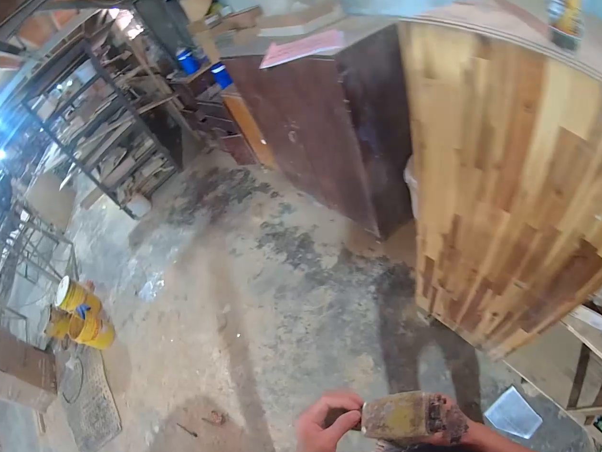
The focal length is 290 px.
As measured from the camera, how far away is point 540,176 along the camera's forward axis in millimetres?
388

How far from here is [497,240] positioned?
597 millimetres

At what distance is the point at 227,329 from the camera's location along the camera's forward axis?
73.62 inches

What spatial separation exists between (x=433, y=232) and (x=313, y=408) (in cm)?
63.5

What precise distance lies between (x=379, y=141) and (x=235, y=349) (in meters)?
1.524

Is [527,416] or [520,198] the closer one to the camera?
[520,198]

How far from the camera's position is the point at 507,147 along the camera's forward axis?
16.29 inches

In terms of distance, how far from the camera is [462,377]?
119.9 centimetres

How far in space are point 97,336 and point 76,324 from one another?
0.841 feet

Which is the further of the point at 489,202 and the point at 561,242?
the point at 489,202

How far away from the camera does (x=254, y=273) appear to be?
6.770 ft

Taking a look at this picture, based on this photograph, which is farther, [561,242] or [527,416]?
[527,416]

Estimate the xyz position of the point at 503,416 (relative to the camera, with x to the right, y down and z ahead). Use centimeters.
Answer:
(104.0, 93.9, 98.4)

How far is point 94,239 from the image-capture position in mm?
3474

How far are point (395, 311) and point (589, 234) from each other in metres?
1.316

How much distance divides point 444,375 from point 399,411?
1281 mm

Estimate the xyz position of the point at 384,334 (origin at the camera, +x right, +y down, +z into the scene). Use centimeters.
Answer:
(46.2, 59.3, 148.6)

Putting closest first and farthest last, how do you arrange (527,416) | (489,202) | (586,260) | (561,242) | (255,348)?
(586,260)
(561,242)
(489,202)
(527,416)
(255,348)

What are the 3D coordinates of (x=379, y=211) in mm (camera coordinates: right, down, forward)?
(435, -88, 1601)

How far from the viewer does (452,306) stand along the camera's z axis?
3.580ft

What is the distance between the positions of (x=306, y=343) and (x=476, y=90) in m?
1.569

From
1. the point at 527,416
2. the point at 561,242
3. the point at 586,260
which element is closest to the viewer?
the point at 586,260

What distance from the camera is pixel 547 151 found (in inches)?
13.55
